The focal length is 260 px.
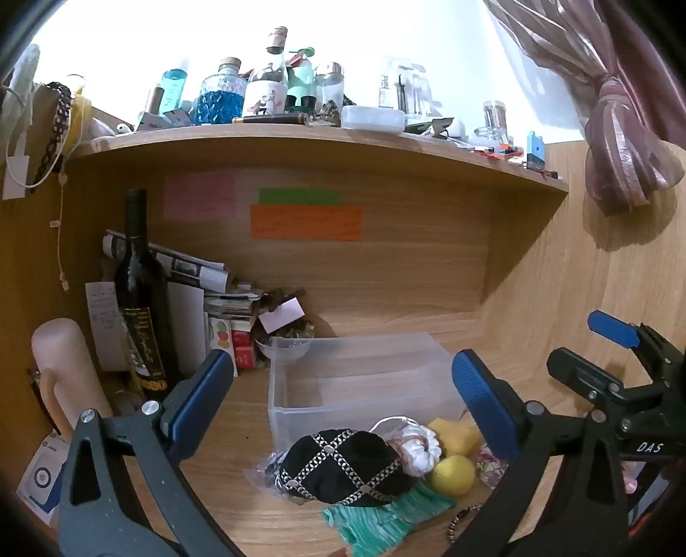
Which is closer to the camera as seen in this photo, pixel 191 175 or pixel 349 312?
pixel 191 175

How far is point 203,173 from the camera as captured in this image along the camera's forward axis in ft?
1.31

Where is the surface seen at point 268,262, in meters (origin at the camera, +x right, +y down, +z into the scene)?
(-0.134, -0.027, 0.469)

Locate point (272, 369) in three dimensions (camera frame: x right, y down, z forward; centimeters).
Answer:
(-8.5, 11.4, 30.1)

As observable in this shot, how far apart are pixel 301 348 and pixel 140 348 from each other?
236mm

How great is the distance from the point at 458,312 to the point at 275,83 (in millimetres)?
580

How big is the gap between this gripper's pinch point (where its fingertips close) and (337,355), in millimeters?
290

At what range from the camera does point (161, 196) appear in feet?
1.28

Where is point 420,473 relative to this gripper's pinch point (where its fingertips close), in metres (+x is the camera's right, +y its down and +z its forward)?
(0.077, 0.156, 0.065)

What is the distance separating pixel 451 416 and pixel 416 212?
1.231 feet

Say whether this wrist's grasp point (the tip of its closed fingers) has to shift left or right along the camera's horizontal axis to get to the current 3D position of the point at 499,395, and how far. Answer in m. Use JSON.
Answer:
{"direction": "right", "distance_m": 0.053}

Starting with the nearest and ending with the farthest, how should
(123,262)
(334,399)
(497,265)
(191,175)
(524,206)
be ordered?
(123,262) < (334,399) < (191,175) < (524,206) < (497,265)

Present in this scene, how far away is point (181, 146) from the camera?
230 millimetres

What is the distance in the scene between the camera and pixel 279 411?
233mm

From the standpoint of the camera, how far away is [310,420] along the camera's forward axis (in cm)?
24.5

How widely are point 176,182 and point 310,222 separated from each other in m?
0.27

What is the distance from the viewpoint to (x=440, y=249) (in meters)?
0.53

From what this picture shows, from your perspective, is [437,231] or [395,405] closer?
[395,405]

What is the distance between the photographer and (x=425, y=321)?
1.865 ft

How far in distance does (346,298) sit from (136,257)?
0.38 meters

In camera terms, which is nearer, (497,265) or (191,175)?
(191,175)

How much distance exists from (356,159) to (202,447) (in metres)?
0.42

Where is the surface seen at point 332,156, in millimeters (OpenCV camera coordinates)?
(-12, -159, 320)

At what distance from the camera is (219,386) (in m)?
0.09

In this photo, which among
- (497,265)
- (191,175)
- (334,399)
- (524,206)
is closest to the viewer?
(334,399)

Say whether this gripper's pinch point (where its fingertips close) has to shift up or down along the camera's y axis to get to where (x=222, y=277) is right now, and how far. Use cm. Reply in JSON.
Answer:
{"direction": "up", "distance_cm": 3.4}

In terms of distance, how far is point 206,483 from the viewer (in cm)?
18.7
